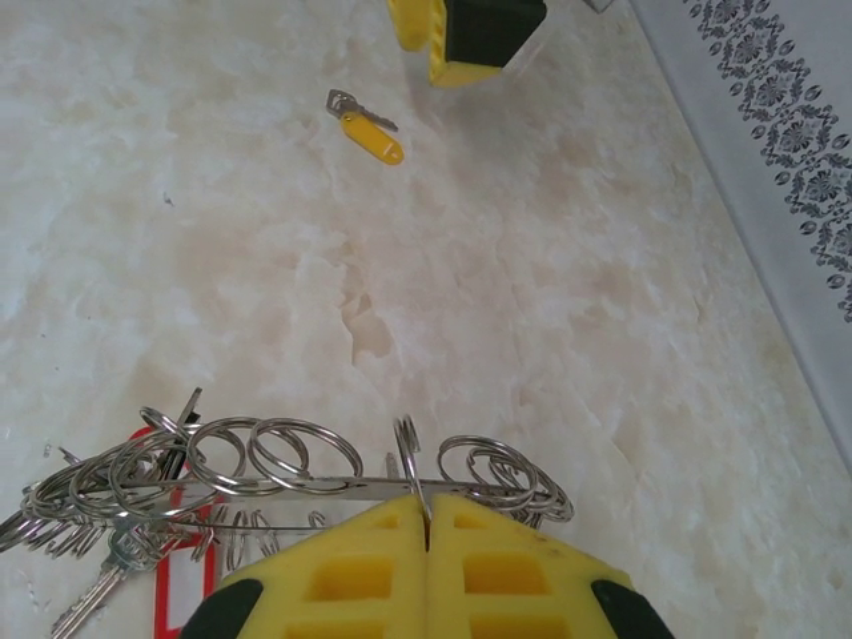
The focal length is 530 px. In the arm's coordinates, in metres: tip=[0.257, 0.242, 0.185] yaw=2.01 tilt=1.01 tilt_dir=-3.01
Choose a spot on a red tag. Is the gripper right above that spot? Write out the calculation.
Red tag: at (180, 586)
Going straight down, the gripper lands at: (257, 570)
Offset right in the picture ≈ -0.031 m
Offset up in the picture ≈ -0.007 m
Picture right, in the arm's axes = (cos(yaw), sin(yaw)) = (cos(2.01), sin(2.01)) = (-0.425, 0.905)
Picture up, in the arm's axes = (-sin(yaw), cos(yaw)) = (-0.905, -0.425)
Move = offset right × picture right + offset up × picture up = -0.031 × (-0.425, 0.905) + (-0.007) × (-0.905, -0.425) = (0.020, -0.025) m
Target = tip + move = (0.257, 0.242) + (0.020, -0.025) = (0.277, 0.217) m
Distance to move = √(0.020² + (-0.025)²) = 0.032 m
Lined up (within 0.02 m)? 0.032 ≥ 0.02, so no
